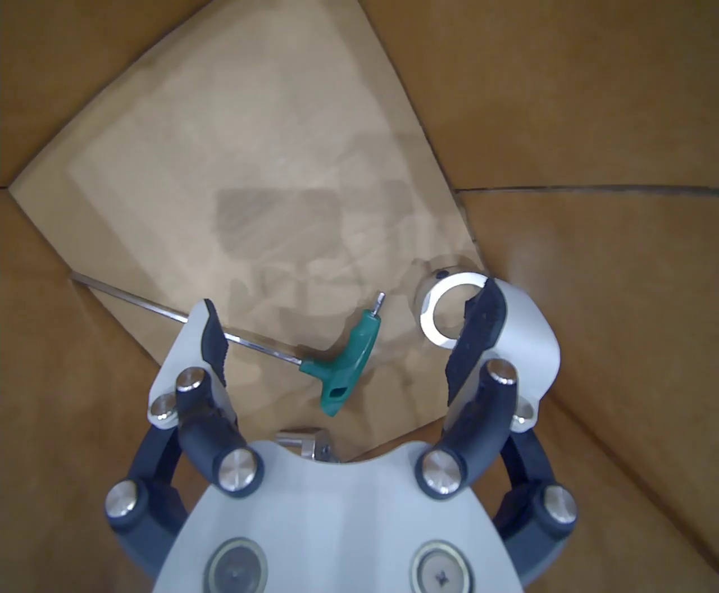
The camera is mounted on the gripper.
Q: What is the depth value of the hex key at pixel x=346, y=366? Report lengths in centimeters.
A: About 17.0 centimeters.
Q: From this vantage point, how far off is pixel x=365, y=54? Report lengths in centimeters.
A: Roughly 13.1 centimeters from the viewpoint.
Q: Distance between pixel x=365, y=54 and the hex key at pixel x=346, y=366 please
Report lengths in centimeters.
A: Just about 17.3 centimeters.
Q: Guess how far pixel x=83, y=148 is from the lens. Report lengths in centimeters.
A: Approximately 13.4 centimeters.
